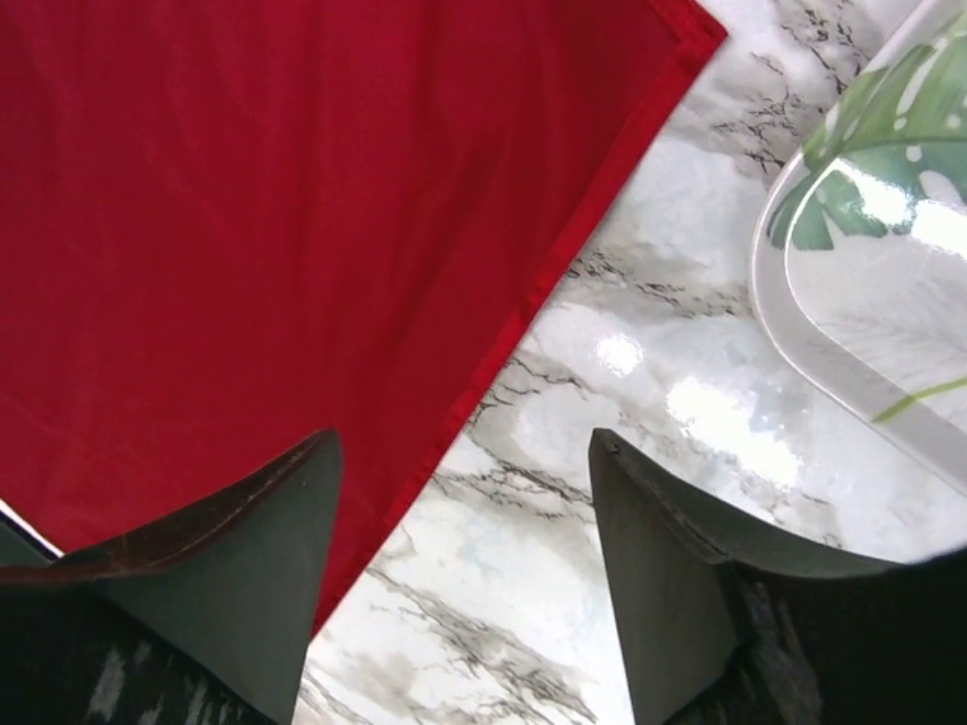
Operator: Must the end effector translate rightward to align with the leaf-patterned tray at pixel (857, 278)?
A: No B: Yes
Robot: B: Yes
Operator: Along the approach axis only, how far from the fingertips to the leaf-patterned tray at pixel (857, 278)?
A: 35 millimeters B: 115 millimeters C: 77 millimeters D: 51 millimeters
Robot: D: 51 millimeters
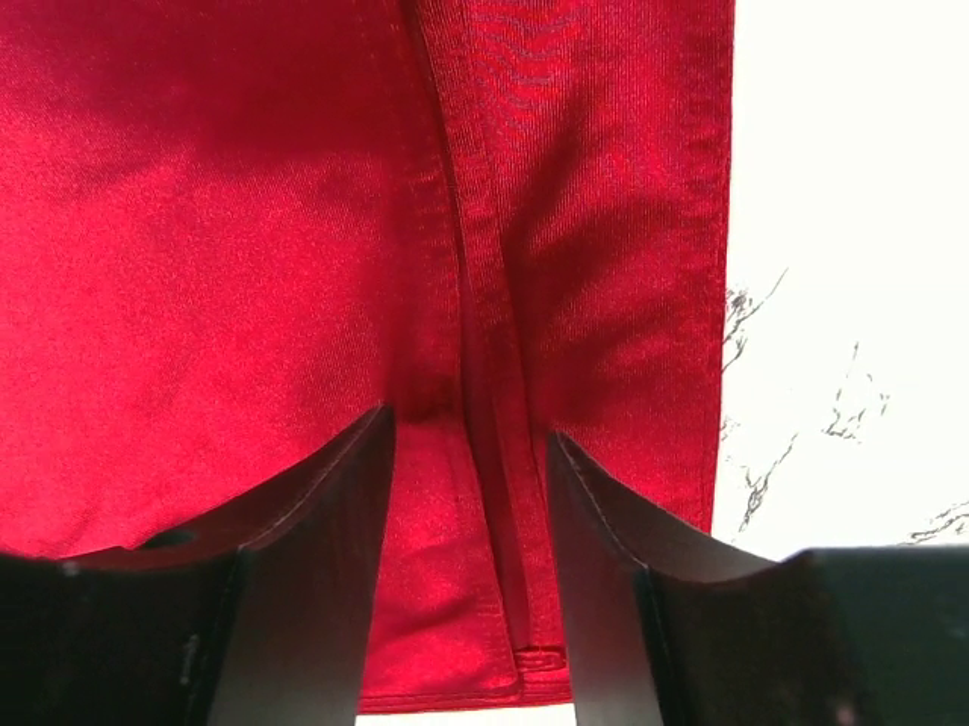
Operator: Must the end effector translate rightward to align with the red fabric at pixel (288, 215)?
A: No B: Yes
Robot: A: No
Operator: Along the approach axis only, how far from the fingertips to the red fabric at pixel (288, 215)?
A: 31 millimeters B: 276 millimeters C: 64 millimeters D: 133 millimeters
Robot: A: 31 millimeters
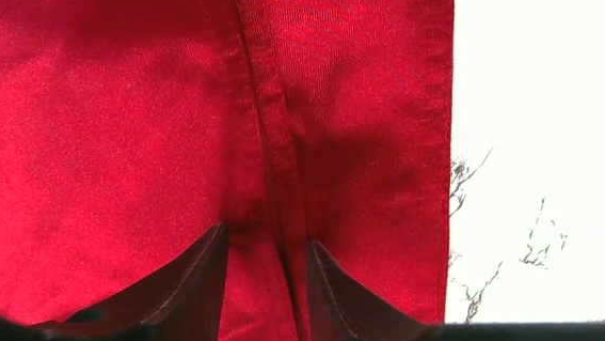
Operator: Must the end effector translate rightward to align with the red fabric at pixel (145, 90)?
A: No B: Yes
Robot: A: No
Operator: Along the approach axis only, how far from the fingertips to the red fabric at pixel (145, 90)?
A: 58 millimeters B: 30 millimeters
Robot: B: 30 millimeters
